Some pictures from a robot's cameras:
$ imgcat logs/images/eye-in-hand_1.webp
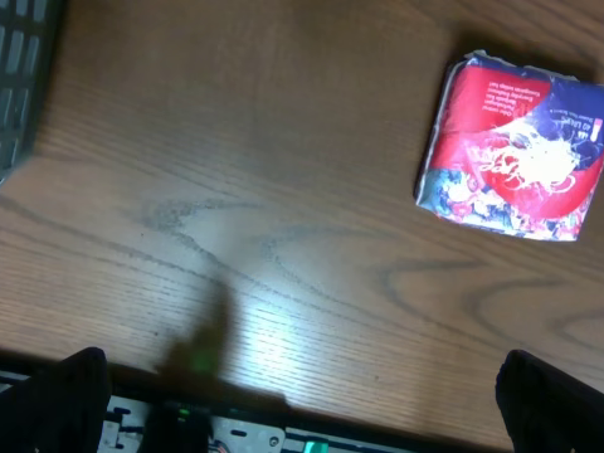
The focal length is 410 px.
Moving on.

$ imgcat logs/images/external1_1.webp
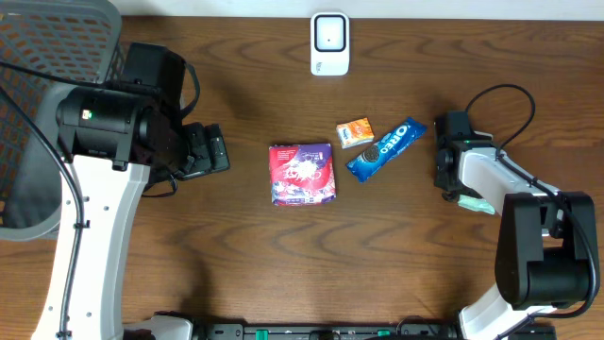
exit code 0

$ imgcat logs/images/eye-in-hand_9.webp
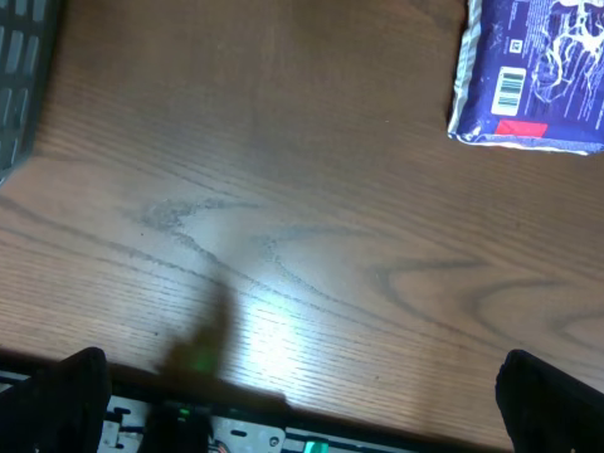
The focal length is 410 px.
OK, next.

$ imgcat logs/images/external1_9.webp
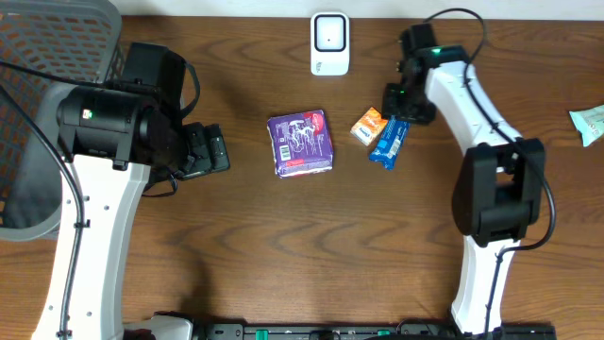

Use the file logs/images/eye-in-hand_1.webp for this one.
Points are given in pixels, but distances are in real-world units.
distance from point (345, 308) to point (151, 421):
20.6 centimeters
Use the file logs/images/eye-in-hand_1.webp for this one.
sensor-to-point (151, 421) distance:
37.0 centimeters
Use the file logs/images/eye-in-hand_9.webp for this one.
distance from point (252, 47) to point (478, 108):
18.4 centimeters
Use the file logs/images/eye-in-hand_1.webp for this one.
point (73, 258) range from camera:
35.9 centimeters
